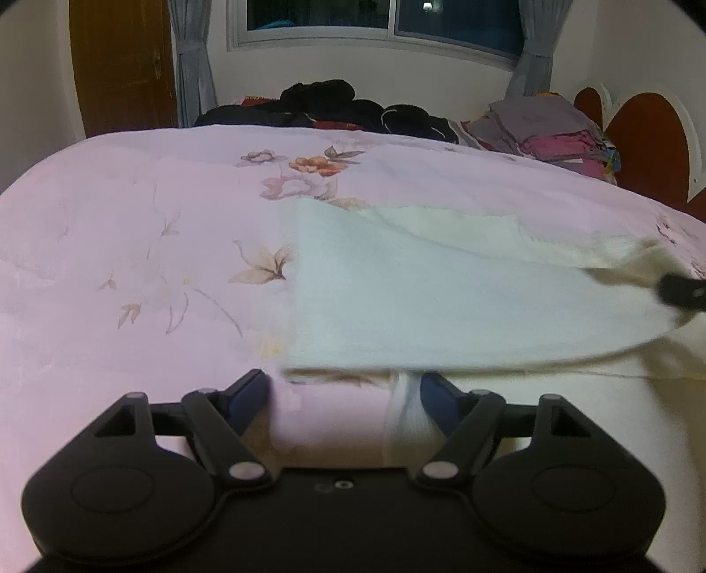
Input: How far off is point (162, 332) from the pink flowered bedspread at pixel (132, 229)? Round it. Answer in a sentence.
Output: It's about 13 cm.
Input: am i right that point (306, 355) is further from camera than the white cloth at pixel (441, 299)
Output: No.
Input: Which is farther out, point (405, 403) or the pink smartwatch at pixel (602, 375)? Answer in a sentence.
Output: I can't spot any pink smartwatch.
